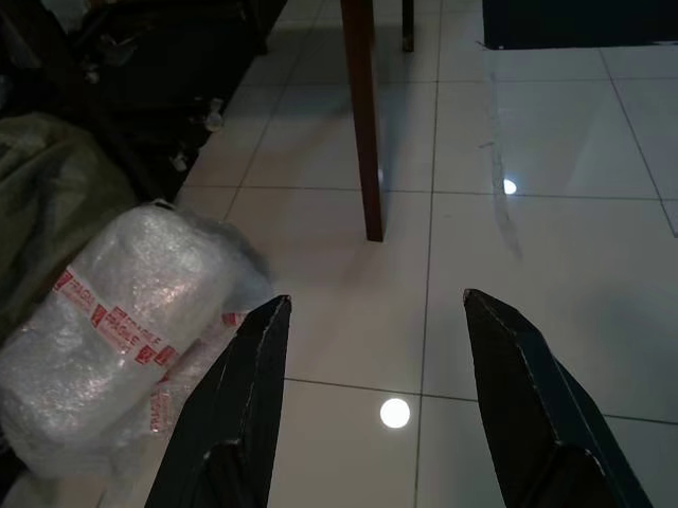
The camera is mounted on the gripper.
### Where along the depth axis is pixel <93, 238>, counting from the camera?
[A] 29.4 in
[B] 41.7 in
[A]

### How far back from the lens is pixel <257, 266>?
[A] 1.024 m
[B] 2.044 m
[A]

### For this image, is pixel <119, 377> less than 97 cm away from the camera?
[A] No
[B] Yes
[B]

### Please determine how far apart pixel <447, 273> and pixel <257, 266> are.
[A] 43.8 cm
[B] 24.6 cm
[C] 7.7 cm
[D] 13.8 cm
[A]

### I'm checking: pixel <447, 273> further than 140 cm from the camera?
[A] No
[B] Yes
[A]

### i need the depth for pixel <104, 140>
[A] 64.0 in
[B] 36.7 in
[B]

